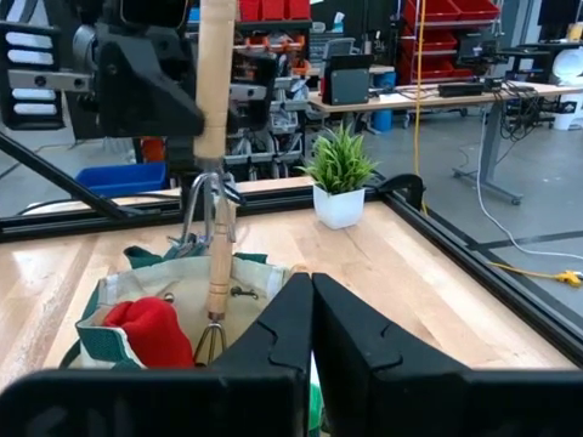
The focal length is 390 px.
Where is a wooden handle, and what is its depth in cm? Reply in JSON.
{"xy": [214, 85], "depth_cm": 19.9}
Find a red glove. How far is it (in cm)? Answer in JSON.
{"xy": [147, 317], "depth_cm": 27.6}
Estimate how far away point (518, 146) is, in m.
4.114
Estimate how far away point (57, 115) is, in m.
0.240
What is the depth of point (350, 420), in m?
0.069
